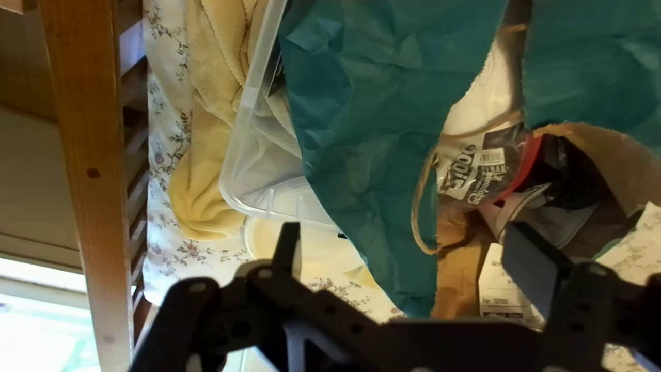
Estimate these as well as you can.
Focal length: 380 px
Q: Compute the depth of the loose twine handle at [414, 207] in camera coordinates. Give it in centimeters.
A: 32.6 centimeters
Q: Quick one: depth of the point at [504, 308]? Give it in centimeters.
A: 39.5 centimeters
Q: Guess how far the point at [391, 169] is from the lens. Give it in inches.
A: 13.7 inches
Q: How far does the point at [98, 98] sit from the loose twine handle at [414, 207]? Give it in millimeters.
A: 365 millimeters
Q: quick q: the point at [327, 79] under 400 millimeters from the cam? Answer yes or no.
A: yes
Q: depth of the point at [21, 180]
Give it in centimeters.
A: 91.2 centimeters
